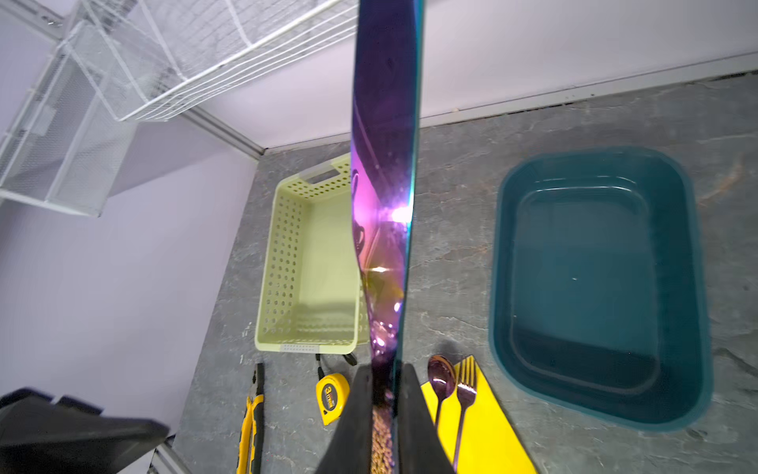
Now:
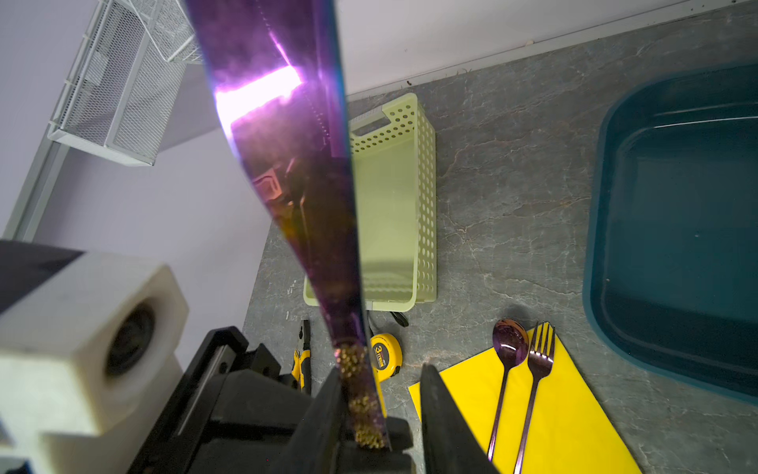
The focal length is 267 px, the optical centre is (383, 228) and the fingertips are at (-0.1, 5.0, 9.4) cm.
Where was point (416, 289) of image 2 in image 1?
[357, 331]
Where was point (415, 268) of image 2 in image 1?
[357, 311]
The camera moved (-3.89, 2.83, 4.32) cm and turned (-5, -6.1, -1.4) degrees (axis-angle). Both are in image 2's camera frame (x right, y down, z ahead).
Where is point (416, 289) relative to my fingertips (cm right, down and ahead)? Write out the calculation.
In image 1: (357, 331)
Lens distortion: small
Corrected for the turn = (357, 331) rotated by (5, 6.1, 1.4) degrees = (384, 304)
Shift in x = 384 - 416 = -32 px
Pixels from centre = 384 - 383 = 1 px
Depth = (focal length * move right - pixels from centre * move ahead) / shift = (267 * (-3.89) - 1 * 4.32) / (-32) = (-1038.63 - 4.32) / (-32) = -1042.95 / (-32) = 32.6 cm
Right of the camera ~ 4.1 cm
Down from the camera ~ 7.0 cm
Offset = (right, down, depth) - fingertips = (4.1, 7.0, 32.6) - (-0.1, 5.0, 9.4) = (4.2, 2.0, 23.2) cm
Would closing now pinch that exact spot? no
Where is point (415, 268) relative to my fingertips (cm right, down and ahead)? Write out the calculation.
In image 1: (357, 311)
Lens distortion: small
Corrected for the turn = (357, 311) rotated by (5, 6.1, 1.4) degrees = (384, 285)
Shift in x = 384 - 415 = -31 px
Pixels from centre = 384 - 383 = 1 px
Depth = (focal length * move right - pixels from centre * move ahead) / shift = (267 * (-3.89) - 1 * 4.32) / (-31) = (-1038.63 - 4.32) / (-31) = -1042.95 / (-31) = 33.6 cm
Right of the camera ~ 4.1 cm
Down from the camera ~ 4.8 cm
Offset = (right, down, depth) - fingertips = (4.1, 4.8, 33.6) - (-0.1, 5.0, 9.4) = (4.2, -0.2, 24.2) cm
Would closing now pinch that exact spot? no
